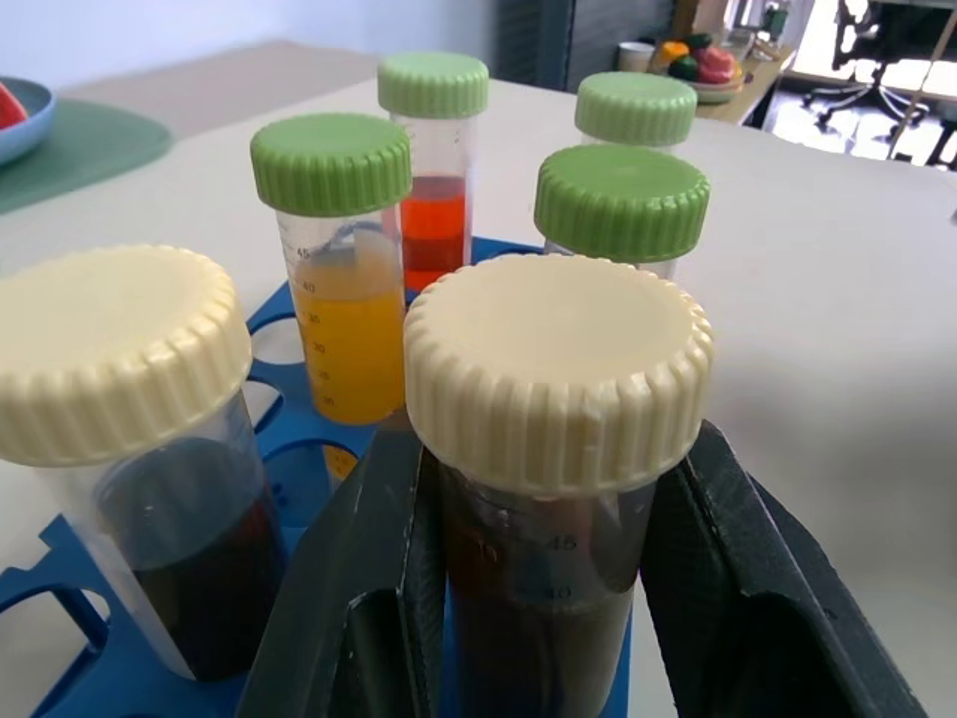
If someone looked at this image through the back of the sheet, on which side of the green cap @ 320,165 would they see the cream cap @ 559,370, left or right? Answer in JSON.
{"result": "left"}
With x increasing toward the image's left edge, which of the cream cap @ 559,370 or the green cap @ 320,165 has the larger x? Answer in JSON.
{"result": "the green cap"}
